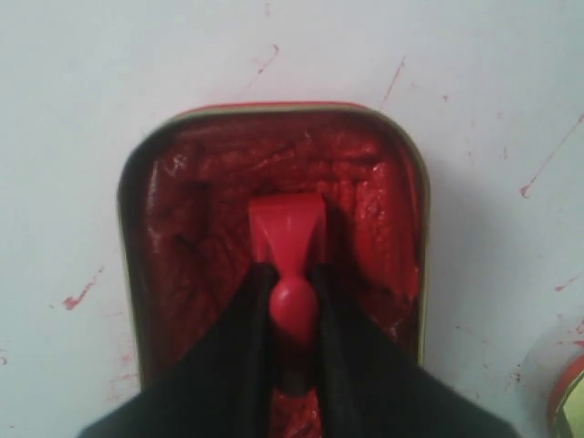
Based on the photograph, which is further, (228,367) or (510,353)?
(510,353)

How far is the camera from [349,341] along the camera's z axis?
0.082 m

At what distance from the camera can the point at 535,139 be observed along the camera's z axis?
0.133 m

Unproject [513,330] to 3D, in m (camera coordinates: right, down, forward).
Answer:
(0.074, 0.043, 0.150)

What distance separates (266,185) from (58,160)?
57mm

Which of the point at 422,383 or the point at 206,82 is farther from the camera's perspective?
the point at 206,82

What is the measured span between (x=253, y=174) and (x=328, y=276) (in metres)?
0.040

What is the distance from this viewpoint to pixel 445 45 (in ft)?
0.403

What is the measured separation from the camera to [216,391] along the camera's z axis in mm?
70

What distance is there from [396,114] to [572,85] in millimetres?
51

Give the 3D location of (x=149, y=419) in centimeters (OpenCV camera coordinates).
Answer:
(-2.0, 3.1, 6.3)

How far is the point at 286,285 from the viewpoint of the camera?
102mm

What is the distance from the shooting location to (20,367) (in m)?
0.139

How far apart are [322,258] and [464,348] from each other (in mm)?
68

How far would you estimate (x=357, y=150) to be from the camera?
132 millimetres

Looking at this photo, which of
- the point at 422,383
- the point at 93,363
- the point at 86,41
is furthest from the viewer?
the point at 93,363

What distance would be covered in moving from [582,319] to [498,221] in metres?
0.049

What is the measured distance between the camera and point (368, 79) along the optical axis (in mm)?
124

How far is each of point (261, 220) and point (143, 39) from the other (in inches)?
2.18

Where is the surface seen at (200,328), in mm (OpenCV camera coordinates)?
(-29, 41, 144)

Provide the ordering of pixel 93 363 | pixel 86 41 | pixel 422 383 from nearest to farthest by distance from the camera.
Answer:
1. pixel 422 383
2. pixel 86 41
3. pixel 93 363

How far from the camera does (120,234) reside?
0.413 feet

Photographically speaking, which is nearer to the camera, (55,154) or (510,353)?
(55,154)
